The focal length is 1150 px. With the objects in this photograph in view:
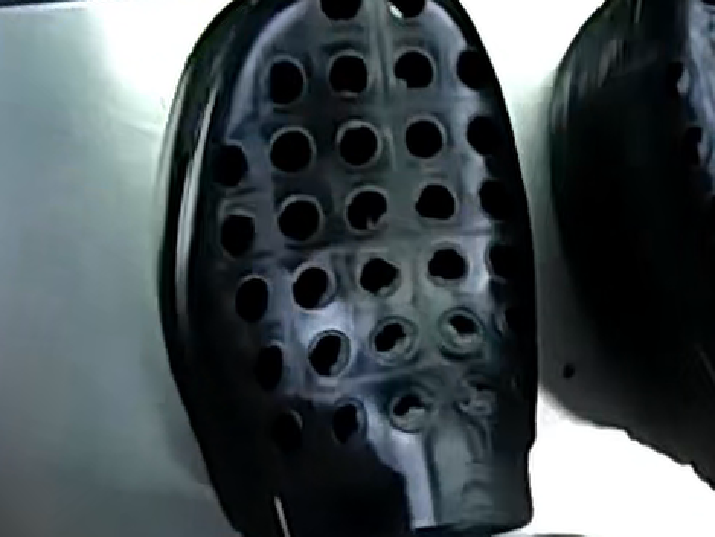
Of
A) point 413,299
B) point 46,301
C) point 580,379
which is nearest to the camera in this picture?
point 413,299

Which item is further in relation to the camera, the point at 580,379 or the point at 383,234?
the point at 580,379

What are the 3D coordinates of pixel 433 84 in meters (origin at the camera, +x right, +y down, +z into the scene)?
(0.018, -0.043, 0.273)

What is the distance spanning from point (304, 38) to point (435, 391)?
0.088 m

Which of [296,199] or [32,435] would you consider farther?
[32,435]

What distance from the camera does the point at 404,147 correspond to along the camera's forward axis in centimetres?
26.9

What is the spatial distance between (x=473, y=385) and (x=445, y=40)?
0.084m

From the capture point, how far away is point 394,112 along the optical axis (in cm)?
27.0

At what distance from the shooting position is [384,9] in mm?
271

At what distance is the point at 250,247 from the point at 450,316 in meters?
0.052

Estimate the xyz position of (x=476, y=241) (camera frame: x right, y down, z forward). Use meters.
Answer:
(0.028, -0.006, 0.269)

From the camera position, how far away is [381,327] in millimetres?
260

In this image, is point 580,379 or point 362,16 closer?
point 362,16

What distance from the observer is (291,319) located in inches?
10.64

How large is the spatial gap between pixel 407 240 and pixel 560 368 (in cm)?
14.2

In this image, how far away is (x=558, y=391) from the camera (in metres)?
0.387

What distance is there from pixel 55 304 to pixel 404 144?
264mm

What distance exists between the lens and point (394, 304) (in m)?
0.262

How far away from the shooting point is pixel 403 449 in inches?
9.88

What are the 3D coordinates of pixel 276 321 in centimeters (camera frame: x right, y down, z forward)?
(-1.9, 1.2, 27.3)

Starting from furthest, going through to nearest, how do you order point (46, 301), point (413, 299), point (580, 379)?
point (46, 301) > point (580, 379) > point (413, 299)

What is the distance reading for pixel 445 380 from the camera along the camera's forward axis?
9.99 inches

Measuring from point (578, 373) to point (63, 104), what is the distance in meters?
0.256
